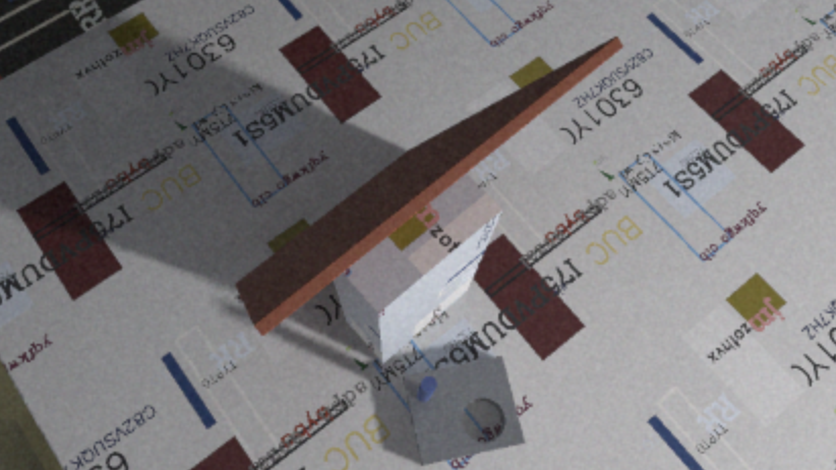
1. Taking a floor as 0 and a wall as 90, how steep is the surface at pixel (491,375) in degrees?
0
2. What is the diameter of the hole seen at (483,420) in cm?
2.8
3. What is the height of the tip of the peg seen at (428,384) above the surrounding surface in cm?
5.8
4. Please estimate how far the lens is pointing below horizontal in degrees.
69
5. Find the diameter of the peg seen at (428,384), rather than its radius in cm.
0.9
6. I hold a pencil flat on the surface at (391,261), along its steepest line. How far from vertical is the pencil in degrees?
90
